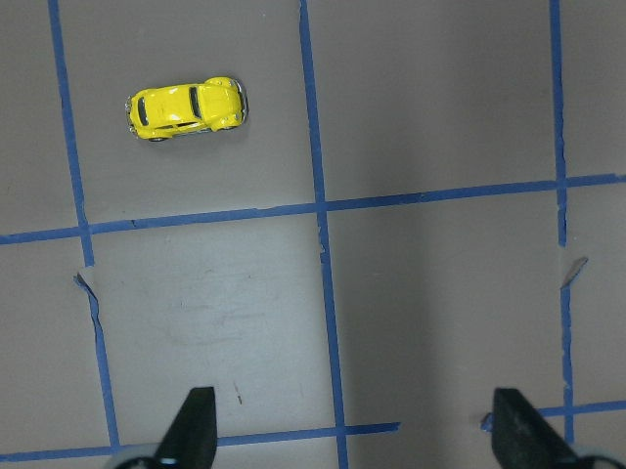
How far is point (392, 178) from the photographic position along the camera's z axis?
455mm

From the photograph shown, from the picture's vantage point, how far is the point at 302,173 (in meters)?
0.46

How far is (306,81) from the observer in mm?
446

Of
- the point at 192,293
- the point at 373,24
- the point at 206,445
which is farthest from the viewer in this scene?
the point at 192,293

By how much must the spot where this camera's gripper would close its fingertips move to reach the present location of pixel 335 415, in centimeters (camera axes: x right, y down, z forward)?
(0.9, 13.3, 32.1)

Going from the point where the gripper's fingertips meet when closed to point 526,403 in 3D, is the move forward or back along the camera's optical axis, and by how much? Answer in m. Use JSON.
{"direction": "back", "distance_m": 0.029}

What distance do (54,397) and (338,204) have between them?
36.4 centimetres

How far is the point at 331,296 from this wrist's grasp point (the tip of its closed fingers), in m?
0.31

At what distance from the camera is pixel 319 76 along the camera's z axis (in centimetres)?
44.6

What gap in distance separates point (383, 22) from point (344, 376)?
1.176ft

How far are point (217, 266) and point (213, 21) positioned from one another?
241mm

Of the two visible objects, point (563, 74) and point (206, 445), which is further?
point (563, 74)

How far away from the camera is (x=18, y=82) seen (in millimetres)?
448

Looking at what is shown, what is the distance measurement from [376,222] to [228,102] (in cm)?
18.5

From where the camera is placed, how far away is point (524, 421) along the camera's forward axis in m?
0.12

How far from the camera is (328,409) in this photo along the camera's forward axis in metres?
0.48

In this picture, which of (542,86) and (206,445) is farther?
(542,86)

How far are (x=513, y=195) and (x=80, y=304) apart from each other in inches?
17.95

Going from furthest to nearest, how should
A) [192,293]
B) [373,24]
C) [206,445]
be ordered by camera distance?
[192,293]
[373,24]
[206,445]

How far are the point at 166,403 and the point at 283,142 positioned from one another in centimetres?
30.0

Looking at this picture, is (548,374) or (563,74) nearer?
(563,74)

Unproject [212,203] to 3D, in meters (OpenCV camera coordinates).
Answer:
(-0.104, -0.033, 0.459)

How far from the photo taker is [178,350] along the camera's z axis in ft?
1.56

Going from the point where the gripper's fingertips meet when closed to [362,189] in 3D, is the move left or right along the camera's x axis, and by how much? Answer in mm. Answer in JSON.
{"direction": "right", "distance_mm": 35}

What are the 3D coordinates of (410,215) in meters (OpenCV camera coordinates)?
(0.096, -0.021, 0.459)

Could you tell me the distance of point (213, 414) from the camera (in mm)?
143

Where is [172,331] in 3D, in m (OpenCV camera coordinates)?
(-0.149, 0.099, 0.472)
